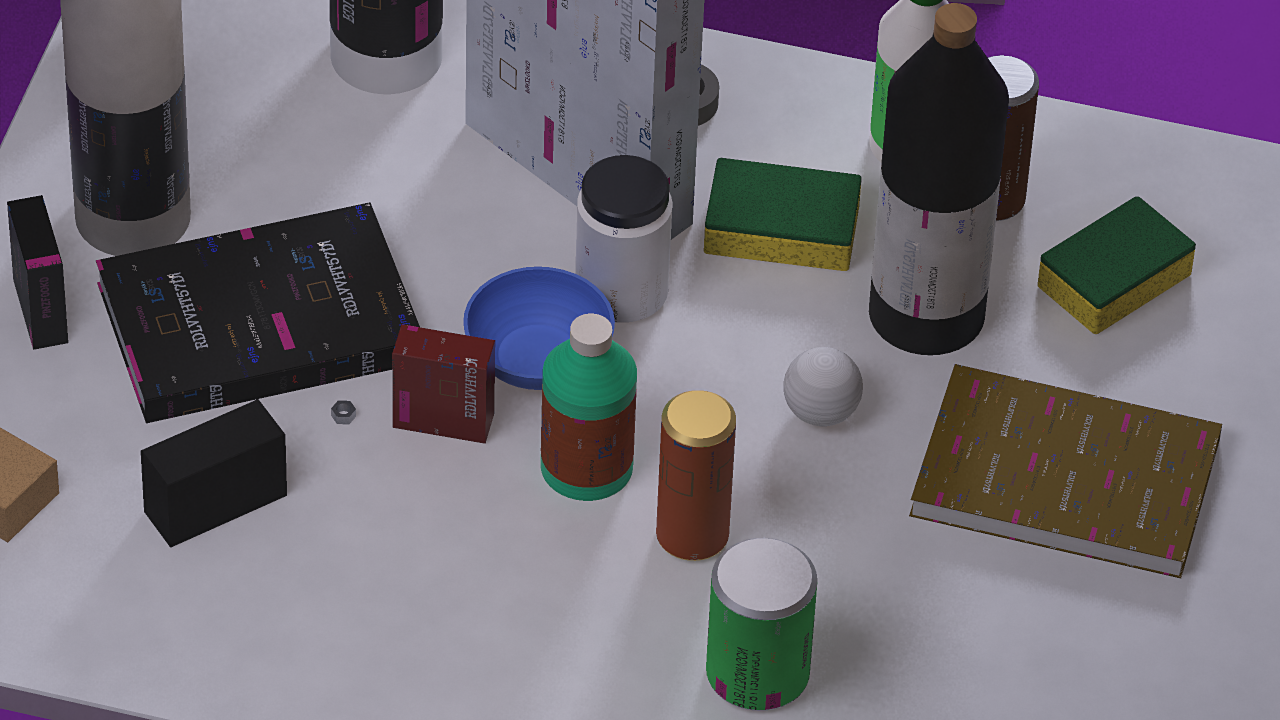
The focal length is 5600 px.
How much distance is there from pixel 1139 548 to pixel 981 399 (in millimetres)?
178

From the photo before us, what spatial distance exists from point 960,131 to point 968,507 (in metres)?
0.276

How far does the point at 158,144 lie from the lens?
415.7 centimetres

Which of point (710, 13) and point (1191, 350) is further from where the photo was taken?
point (710, 13)

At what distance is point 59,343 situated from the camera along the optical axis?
4173mm

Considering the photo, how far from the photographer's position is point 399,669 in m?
3.978

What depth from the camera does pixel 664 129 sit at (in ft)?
13.650

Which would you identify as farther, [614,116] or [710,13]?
[710,13]

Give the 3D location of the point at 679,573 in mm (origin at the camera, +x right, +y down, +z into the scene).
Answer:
(29, 154, 4044)

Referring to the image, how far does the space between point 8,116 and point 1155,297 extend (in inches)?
69.08

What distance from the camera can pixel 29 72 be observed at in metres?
5.688

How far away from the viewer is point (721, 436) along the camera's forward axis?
12.985 feet

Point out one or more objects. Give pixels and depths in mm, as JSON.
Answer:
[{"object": "jar", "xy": [625, 234], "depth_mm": 4129}]

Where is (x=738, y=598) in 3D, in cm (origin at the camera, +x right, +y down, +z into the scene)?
(6.8, 16.6, 388.8)

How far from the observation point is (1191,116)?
224.14 inches

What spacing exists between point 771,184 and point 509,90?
0.212 m

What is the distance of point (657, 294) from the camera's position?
4.193 m

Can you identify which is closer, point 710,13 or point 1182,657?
point 1182,657
